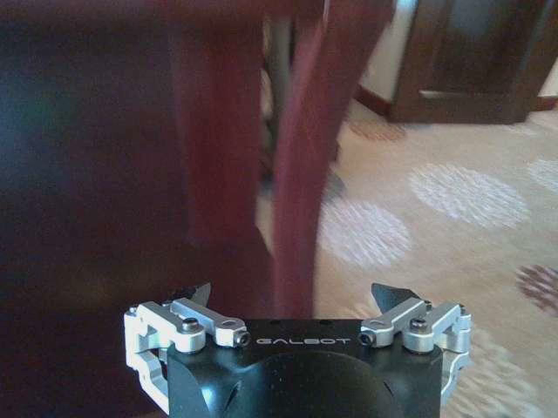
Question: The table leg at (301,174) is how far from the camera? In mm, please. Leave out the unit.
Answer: 449

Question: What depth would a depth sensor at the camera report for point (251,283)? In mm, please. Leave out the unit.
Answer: 815

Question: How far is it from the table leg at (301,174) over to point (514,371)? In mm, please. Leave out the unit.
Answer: 697

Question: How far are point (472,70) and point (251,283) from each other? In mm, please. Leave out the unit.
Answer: 1706

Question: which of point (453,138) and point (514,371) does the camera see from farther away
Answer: point (453,138)

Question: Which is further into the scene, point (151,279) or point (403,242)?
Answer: point (403,242)

